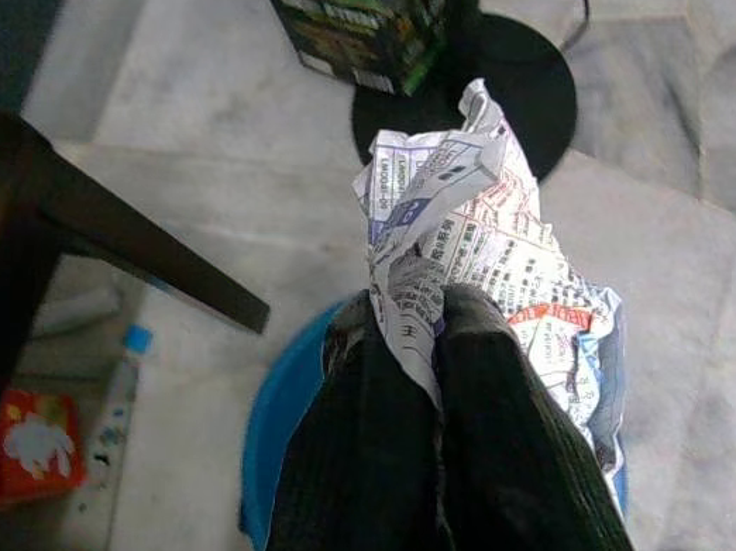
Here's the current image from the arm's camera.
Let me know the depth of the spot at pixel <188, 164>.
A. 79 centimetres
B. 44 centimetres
A.
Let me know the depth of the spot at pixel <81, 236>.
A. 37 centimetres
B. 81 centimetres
A.
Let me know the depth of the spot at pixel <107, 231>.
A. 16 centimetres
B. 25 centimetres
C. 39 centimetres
C.
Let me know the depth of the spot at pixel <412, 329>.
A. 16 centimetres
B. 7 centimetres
B.
